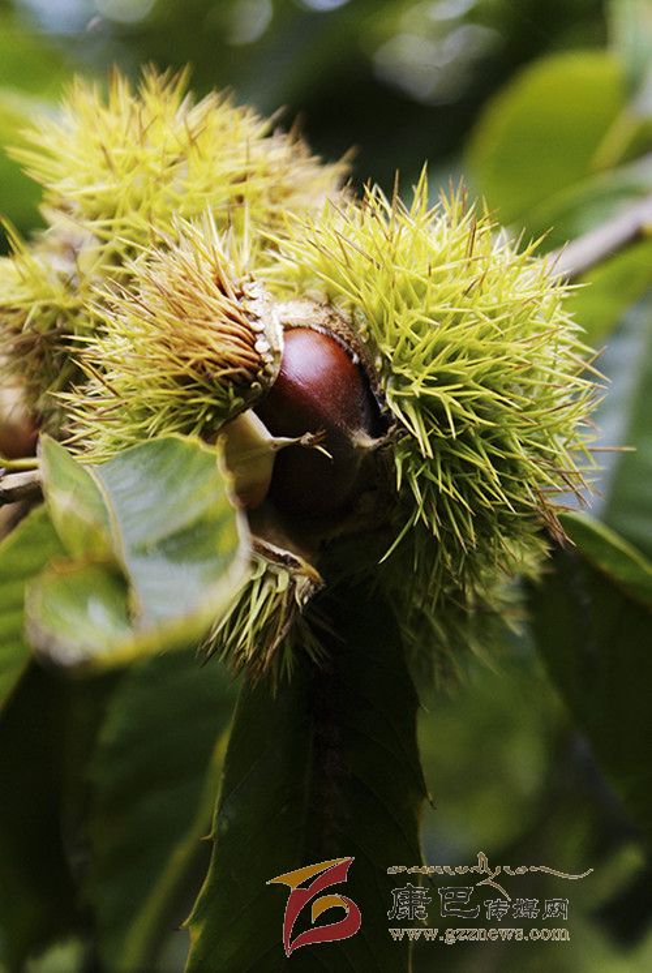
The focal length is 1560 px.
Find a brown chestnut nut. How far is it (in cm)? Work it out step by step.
Location: (317, 410)
Endpoints: (316, 514), (320, 331)
Span in the image = √((320 - 316)² + (514 - 331)²) = 183 px
True span ≈ 2.4 cm
Depth = focal length × true span / span in the image = 1560 × 2.4 / 183 = 20.5 cm
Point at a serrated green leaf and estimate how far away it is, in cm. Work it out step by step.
Location: (148, 549)
Endpoints: (61, 661), (207, 450)
Span in the image = √((207 - 61)² + (661 - 450)²) = 257 px
True span ≈ 2.8 cm
Depth = focal length × true span / span in the image = 1560 × 2.8 / 257 = 17.0 cm
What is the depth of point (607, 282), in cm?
29.4
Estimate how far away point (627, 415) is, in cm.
30.2
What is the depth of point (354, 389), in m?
0.212
